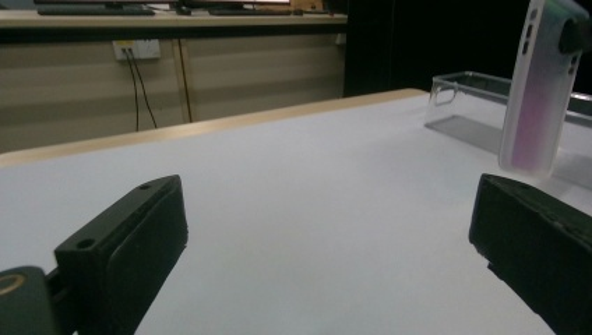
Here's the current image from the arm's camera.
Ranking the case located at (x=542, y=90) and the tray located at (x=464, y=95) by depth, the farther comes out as the tray.
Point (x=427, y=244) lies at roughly 24 cm from the camera.
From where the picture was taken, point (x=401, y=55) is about 138 cm away.
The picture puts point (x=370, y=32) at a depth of 141 cm.
